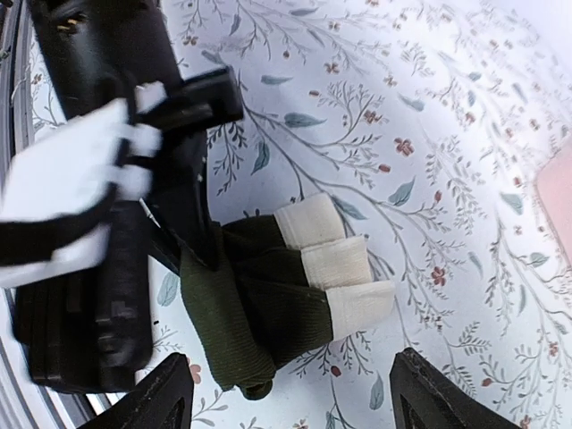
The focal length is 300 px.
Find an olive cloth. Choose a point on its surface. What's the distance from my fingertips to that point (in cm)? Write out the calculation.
Where the fingertips would meet: pixel (291, 367), depth ≈ 9.3 cm
Olive cloth: pixel (292, 290), depth ≈ 15.8 cm
Ahead = object depth − fingertip depth = 15.8 − 9.3 = 6.5 cm
Right of the fingertips ≈ 0.1 cm
Down from the fingertips ≈ -1.1 cm
Distance = √(ahead² + right² + down²) = √(6.5² + 0.1² + (-1.1)²) = 6.6 cm
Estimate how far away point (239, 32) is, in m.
0.25
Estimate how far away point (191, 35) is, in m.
0.24
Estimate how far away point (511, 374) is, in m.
0.18
